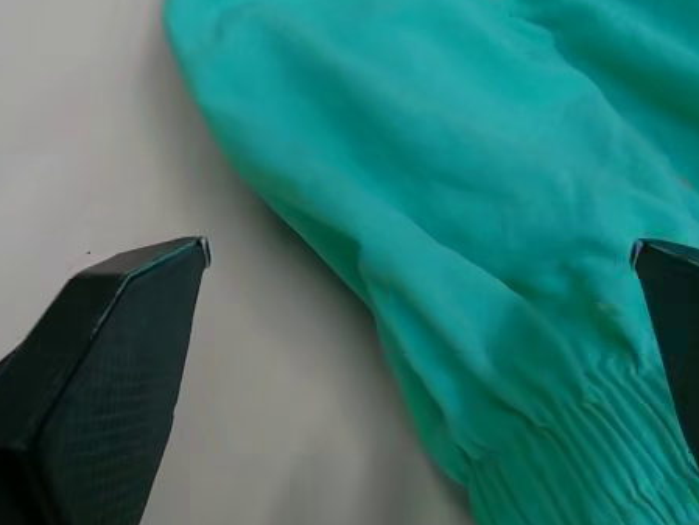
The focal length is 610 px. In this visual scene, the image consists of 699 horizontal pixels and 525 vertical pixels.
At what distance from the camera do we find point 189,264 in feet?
0.313

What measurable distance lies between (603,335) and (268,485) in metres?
0.077

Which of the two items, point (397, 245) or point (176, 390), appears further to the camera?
point (397, 245)

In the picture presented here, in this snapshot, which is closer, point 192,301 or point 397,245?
point 192,301

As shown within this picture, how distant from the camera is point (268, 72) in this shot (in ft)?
0.540

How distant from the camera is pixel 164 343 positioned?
0.086 metres

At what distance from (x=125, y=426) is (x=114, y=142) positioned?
12.6 centimetres

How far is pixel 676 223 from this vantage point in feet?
0.508

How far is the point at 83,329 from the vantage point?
6.8 centimetres

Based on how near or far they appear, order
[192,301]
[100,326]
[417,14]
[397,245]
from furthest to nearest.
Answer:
1. [417,14]
2. [397,245]
3. [192,301]
4. [100,326]

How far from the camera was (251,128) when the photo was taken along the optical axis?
0.154m

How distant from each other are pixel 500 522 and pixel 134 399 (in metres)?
0.082

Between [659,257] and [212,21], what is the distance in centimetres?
14.5

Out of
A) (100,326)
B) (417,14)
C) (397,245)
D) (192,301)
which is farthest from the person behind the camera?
(417,14)

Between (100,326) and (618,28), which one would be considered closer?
(100,326)

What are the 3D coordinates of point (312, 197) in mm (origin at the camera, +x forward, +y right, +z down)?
(145, -9, -16)

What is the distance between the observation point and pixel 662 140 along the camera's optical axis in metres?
0.187

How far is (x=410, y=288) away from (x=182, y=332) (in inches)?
2.24

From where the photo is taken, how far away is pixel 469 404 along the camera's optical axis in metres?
0.133

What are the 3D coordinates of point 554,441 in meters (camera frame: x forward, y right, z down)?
(0.122, 0.041, 0.036)

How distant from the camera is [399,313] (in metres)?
0.139

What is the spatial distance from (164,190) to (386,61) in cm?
7.4

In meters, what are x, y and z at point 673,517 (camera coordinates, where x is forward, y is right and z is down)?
(0.111, 0.060, 0.047)
